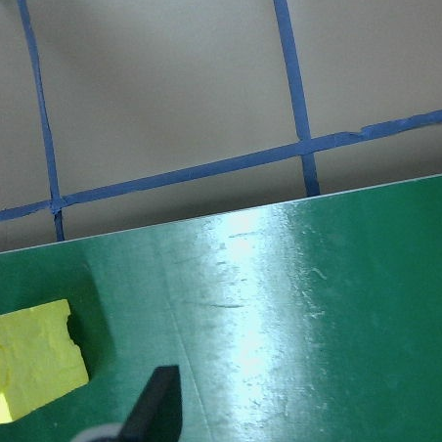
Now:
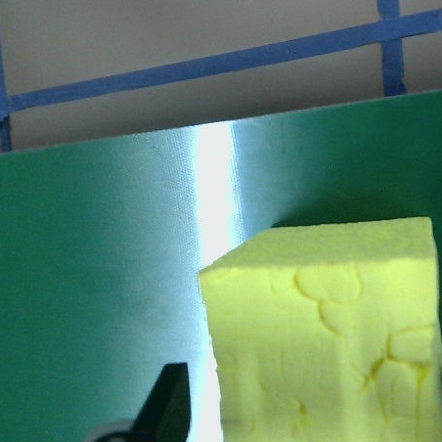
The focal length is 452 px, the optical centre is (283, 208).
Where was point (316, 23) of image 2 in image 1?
[259, 144]
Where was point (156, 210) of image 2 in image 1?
[156, 274]
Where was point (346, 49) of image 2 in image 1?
[279, 160]
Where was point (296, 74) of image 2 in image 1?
[249, 177]
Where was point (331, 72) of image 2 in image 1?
[271, 175]
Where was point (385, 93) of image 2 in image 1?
[306, 187]
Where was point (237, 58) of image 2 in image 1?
[211, 167]
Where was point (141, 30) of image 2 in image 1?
[149, 151]
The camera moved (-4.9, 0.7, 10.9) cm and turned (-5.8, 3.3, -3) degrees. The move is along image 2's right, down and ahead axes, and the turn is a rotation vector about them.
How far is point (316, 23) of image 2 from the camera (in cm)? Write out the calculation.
In image 1: (259, 144)
Lens distortion: small
Without the rotation = (259, 144) rotated by (5.8, -3.3, 3) degrees = (237, 94)
Shift in x = 237 − 316 = -79 px
Pixels from centre = 237 − 283 = -46 px
Depth = (focal length × move right − pixels from centre × move ahead) ÷ shift = (452 × (-4.9) − (-46) × 10.9) ÷ (-79) = (-2214.8 − (-501.4)) ÷ (-79) = -1713.4 ÷ (-79) = 21.7 cm
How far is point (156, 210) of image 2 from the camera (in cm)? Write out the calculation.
In image 1: (156, 274)
Lens distortion: small
Without the rotation = (156, 274) rotated by (5.8, -3.3, 3) degrees = (127, 221)
Shift in x = 127 − 156 = -29 px
Pixels from centre = 127 − 283 = -156 px
Depth = (focal length × move right − pixels from centre × move ahead) ÷ shift = (452 × (-4.9) − (-156) × 10.9) ÷ (-29) = (-2214.8 − (-1700.4)) ÷ (-29) = -514.4 ÷ (-29) = 17.7 cm
